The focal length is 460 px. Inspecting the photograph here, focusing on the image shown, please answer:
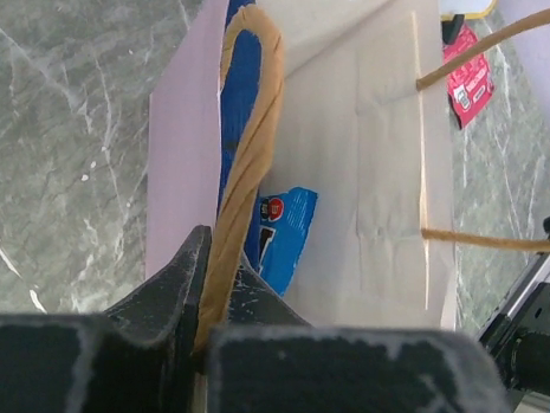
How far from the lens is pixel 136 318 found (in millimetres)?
73

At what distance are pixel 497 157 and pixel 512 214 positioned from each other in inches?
2.80

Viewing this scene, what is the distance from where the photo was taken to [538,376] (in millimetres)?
511

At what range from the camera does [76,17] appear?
0.302 meters

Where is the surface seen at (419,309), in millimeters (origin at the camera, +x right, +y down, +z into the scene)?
(54, 38, 180)

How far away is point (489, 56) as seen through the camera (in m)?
0.561

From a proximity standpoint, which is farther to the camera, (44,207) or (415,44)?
(44,207)

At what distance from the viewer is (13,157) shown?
0.920 ft

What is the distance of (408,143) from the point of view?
189 millimetres

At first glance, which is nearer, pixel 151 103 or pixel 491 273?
pixel 151 103

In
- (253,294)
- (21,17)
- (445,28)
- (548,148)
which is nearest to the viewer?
(253,294)

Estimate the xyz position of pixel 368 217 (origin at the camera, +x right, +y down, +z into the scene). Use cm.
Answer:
(4.0, 0.4, 20.6)

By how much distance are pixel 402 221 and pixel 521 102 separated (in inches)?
19.57

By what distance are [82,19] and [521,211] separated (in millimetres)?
531

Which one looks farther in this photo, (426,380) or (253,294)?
(253,294)

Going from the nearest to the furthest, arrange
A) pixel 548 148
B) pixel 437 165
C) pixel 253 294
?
pixel 253 294, pixel 437 165, pixel 548 148

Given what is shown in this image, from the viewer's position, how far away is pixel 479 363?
1.30 inches

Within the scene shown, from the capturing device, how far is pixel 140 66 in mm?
327

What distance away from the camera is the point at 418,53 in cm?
18.7

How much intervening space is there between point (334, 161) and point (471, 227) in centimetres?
36.3

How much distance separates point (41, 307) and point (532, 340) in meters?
0.502

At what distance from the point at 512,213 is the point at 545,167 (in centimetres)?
9.8

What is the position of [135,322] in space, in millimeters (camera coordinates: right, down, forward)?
(-22, 18, 71)
